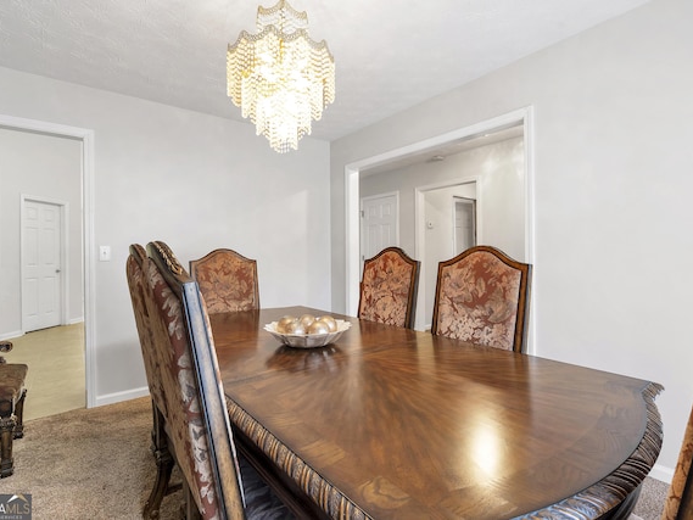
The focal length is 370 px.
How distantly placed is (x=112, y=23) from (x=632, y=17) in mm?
2760

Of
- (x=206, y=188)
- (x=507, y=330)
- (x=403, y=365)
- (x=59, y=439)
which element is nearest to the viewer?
(x=403, y=365)

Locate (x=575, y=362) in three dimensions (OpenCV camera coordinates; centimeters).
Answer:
(134, 60, 219)

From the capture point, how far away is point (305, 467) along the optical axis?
0.65 metres

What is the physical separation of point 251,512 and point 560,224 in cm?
221

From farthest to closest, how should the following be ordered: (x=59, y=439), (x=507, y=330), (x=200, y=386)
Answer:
(x=59, y=439), (x=507, y=330), (x=200, y=386)

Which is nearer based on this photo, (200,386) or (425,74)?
(200,386)

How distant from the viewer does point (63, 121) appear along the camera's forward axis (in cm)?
267

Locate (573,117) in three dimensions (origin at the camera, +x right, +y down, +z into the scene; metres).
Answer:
(1.33, -0.84, 2.20)

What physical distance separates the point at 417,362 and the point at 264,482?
0.59 metres

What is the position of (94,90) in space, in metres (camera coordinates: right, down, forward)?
(-1.90, -1.28, 2.79)

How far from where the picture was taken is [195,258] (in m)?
3.25

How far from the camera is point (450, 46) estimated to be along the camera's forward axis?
89.5 inches

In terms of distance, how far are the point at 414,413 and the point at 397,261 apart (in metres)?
1.45

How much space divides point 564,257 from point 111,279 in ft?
10.5

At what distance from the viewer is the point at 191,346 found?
0.63 metres

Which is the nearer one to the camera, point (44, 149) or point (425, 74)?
point (425, 74)

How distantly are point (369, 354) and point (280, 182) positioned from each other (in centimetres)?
277

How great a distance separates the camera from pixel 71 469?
6.23ft

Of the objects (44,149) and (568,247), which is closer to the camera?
(568,247)

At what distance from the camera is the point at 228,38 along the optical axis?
215 centimetres

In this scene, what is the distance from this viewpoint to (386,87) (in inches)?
111

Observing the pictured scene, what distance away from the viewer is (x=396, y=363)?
1246 millimetres
